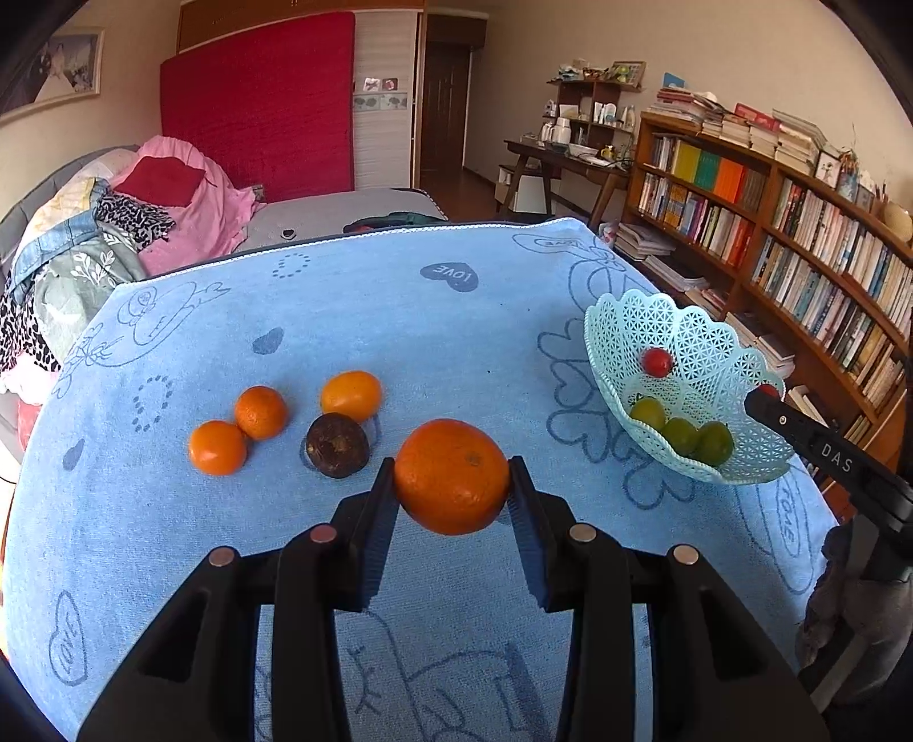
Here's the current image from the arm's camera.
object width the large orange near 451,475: 3.6 centimetres.
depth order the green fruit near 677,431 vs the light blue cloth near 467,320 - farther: The light blue cloth.
